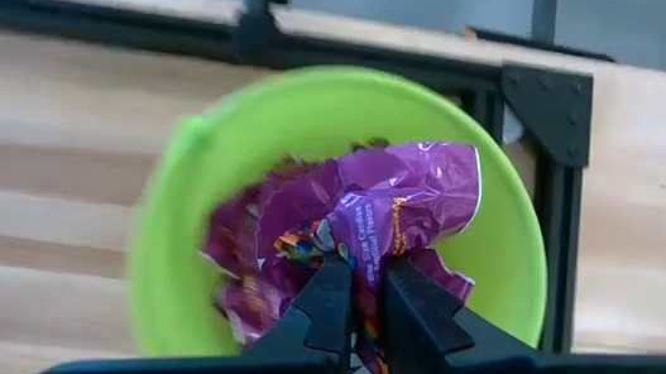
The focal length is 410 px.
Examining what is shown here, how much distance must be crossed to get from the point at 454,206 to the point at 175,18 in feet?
0.72

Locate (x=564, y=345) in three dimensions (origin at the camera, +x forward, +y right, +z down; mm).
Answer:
(247, 142, 97)

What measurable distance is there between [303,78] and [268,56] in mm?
108

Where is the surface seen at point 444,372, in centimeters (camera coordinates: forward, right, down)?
(5.7, 1.6, 2.6)

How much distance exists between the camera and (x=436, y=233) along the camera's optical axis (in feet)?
0.34

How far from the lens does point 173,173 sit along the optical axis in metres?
0.14

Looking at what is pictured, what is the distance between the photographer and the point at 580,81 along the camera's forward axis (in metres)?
0.26

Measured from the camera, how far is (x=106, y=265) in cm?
24.3

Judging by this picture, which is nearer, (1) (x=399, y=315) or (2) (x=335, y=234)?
(1) (x=399, y=315)

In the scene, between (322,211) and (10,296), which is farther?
(10,296)

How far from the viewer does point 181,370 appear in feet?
0.11

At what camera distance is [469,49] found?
0.27 meters

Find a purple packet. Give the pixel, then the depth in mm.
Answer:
[393,207], 98 mm

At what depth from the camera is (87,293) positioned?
9.46 inches

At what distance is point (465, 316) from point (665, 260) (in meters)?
0.29

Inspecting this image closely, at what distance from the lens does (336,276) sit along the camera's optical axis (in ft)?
0.29

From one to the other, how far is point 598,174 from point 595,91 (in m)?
0.06

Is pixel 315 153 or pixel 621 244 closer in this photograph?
pixel 315 153
